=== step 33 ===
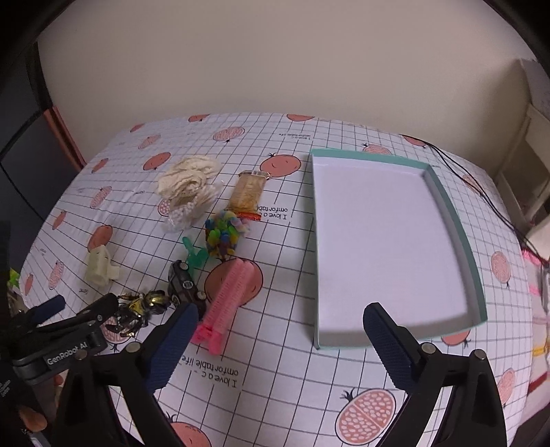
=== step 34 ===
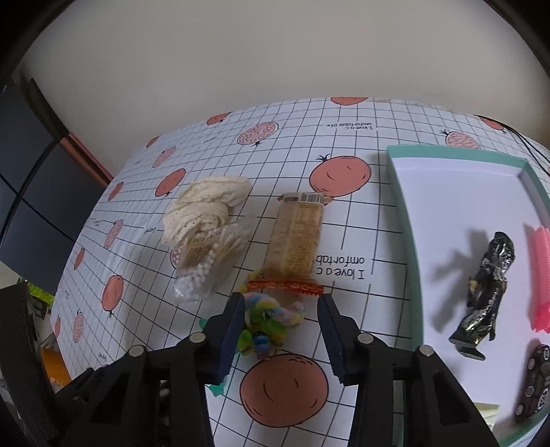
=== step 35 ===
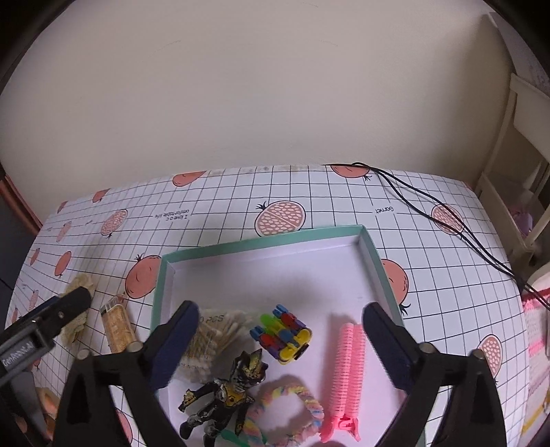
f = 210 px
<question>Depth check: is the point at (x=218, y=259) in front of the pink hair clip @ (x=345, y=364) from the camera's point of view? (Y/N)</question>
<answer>N</answer>
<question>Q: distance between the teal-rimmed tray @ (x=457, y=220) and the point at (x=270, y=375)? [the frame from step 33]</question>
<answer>0.336 metres</answer>
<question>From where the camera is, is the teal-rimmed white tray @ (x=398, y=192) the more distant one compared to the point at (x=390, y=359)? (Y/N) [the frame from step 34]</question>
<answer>Y</answer>
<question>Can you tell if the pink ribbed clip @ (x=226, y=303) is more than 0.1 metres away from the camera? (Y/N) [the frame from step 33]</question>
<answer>Y</answer>
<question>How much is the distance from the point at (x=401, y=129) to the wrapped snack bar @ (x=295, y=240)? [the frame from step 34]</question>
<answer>0.236 metres</answer>
